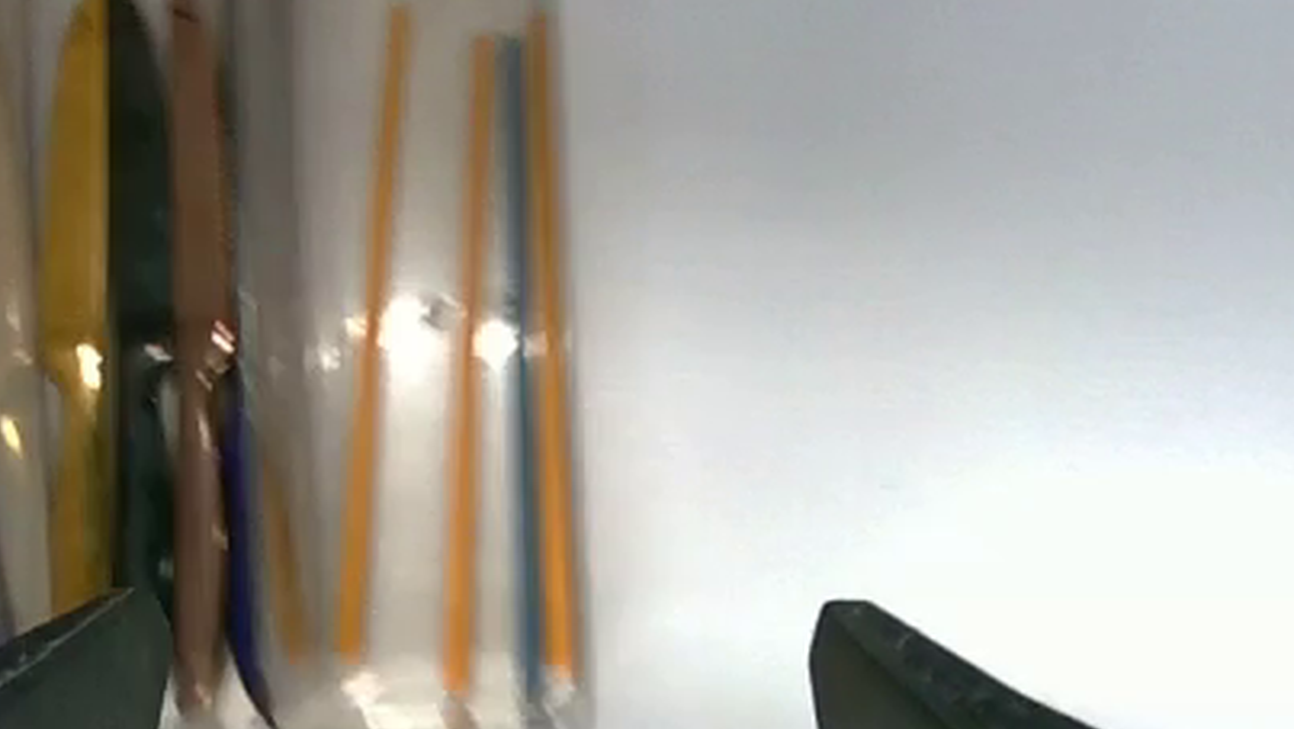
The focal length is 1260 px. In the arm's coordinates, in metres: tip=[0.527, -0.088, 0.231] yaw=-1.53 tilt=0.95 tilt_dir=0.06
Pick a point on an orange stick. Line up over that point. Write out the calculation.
Orange stick: pixel (358, 553)
Going straight down, the gripper lands at: (535, 585)
Offset right in the picture ≈ -0.051 m
Offset up in the picture ≈ 0.009 m
Picture right, in the arm's axes = (cos(yaw), sin(yaw)) = (cos(-1.53), sin(-1.53)) = (0.041, -0.999)
Picture up, in the arm's axes = (-sin(yaw), cos(yaw)) = (0.999, 0.041)
Move = offset right × picture right + offset up × picture up = -0.051 × (0.041, -0.999) + 0.009 × (0.999, 0.041) = (0.007, 0.051) m
Target = tip + move = (0.527, -0.088) + (0.007, 0.051) = (0.534, -0.037) m
Length of the move = √(0.007² + 0.051²) = 0.051 m
Lined up before the move (within 0.02 m)? 0.051 ≥ 0.02, so no
